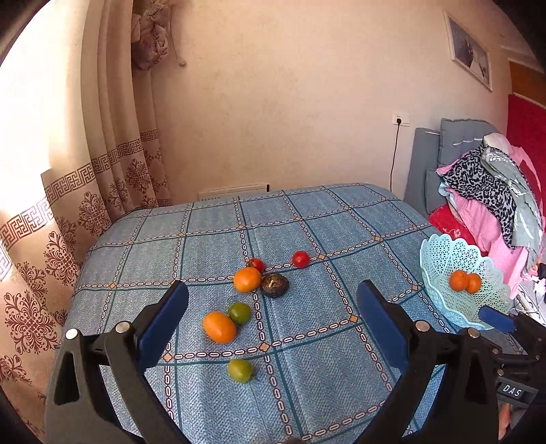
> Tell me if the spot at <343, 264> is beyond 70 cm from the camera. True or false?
False.
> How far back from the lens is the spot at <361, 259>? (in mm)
~347 mm.
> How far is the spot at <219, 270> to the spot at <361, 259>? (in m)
~0.249 m.
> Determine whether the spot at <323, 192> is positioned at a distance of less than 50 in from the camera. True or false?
True.
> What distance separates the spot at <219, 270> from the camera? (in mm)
~339 mm.
